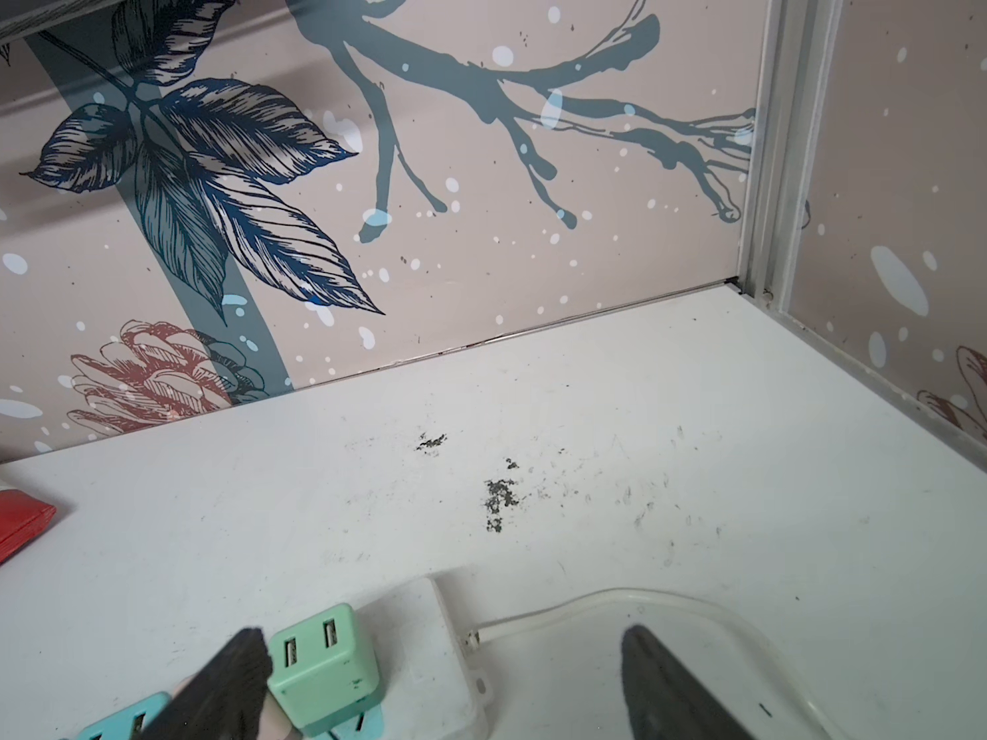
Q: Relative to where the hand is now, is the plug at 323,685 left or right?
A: left
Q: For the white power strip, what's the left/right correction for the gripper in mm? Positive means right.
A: -3
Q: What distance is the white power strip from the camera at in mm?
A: 204
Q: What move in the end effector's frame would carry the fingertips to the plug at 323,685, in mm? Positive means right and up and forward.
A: [-50, -105, 58]
